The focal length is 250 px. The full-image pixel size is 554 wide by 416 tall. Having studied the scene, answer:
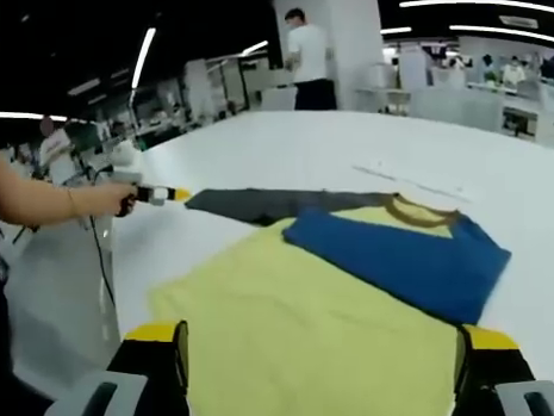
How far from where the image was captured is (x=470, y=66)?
3.151 meters

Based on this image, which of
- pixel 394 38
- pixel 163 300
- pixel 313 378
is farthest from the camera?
pixel 394 38

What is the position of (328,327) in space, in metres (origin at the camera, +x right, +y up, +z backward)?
(0.049, -0.122, -0.233)

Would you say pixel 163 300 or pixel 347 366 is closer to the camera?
pixel 347 366

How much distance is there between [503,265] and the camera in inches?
8.57

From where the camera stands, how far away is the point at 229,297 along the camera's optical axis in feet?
1.003

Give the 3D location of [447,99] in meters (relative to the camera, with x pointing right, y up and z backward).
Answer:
(0.716, 0.479, -0.836)

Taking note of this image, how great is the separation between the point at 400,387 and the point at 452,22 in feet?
20.770

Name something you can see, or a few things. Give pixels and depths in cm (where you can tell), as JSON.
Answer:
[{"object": "blue fabric panel", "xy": [399, 258], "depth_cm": 28.6}, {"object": "bare forearm", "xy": [36, 197]}, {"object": "pale yellow short-sleeved garment", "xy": [304, 343], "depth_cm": 22.5}, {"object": "brown ribbed neckline", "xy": [421, 211], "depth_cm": 35.8}]

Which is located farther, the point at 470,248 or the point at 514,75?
the point at 514,75

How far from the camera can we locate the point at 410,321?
0.207m

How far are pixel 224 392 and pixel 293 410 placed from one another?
7.1cm

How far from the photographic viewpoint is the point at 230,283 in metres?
0.327

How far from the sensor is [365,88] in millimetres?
2560

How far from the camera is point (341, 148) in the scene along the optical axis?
70.5cm

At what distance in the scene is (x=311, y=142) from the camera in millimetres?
806

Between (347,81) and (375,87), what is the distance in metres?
0.385

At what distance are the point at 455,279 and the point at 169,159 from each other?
46.81 inches
